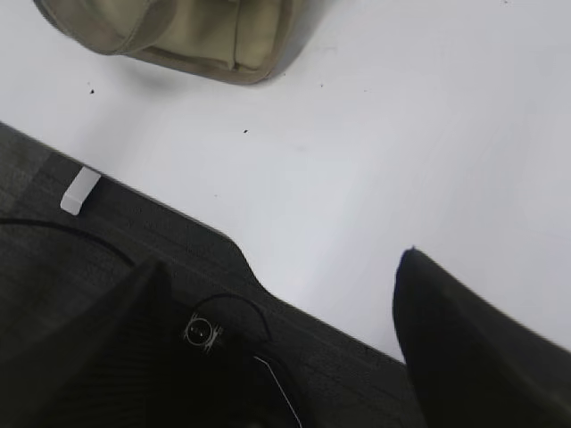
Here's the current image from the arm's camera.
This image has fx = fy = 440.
Measure the gap from the fingertips to the bag at (177,37). Measure in inches. Roughly is fine. Answer in a sentence. The distance from the fingertips to the bag at (177,37) is 11 inches.
